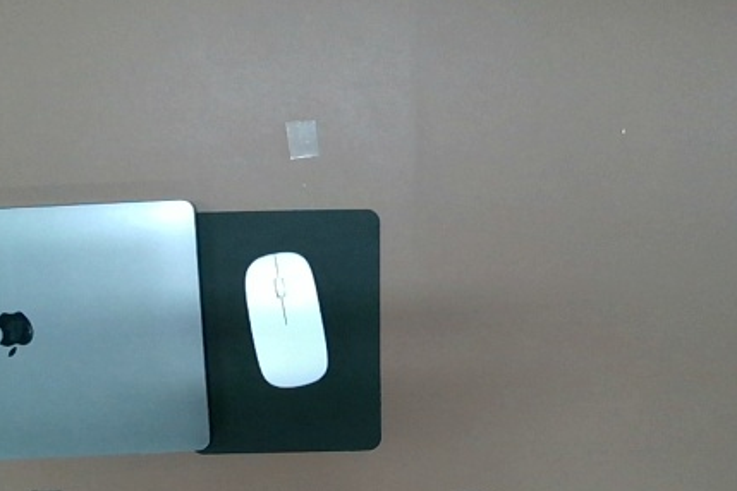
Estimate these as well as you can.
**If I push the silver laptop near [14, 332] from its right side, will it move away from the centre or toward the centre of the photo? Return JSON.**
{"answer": "away from the centre"}

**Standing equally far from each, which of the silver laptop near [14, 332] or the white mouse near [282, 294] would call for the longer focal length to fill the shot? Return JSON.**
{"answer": "the white mouse"}

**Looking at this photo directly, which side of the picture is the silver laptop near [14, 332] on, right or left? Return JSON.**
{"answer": "left"}

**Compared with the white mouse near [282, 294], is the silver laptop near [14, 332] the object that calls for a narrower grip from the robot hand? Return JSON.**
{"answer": "no"}

